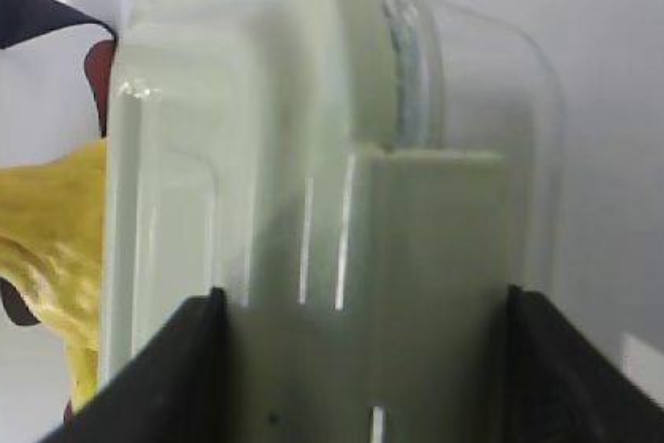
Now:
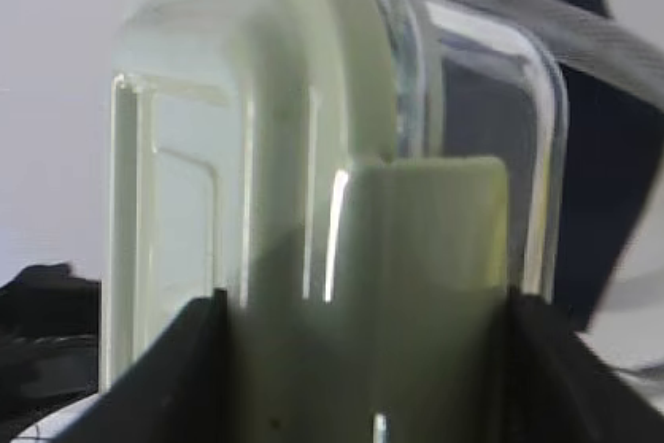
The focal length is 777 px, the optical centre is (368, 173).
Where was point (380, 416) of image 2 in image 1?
moved
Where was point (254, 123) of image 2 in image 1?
moved
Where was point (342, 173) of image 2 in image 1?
moved
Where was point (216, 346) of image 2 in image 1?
on the gripper
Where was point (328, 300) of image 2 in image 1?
moved
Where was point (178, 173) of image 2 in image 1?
moved
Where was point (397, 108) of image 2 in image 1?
moved
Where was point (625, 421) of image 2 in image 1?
on the gripper
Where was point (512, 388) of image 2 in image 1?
on the gripper
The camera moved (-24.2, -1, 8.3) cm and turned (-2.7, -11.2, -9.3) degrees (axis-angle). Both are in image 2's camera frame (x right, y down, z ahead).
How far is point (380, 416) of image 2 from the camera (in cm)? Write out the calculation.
Same point in image 1: it moved, so can't triangulate
Estimated depth ≈ 9.9 cm
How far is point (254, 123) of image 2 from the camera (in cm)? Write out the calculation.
Same point in image 1: it moved, so can't triangulate
Estimated depth ≈ 10.6 cm
